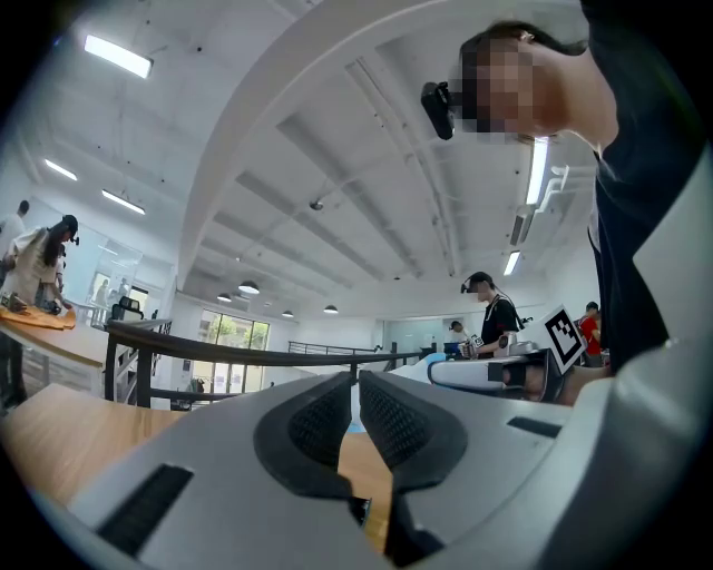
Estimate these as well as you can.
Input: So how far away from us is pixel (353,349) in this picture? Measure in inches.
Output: Looks like 270.8 in.
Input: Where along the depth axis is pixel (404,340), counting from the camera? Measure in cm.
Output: About 653.1 cm.
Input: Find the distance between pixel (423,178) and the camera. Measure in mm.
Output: Looks like 2212 mm.
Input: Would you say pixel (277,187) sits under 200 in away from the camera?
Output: Yes
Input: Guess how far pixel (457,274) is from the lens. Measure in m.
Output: That's 5.215 m.
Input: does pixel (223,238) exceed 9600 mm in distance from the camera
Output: No
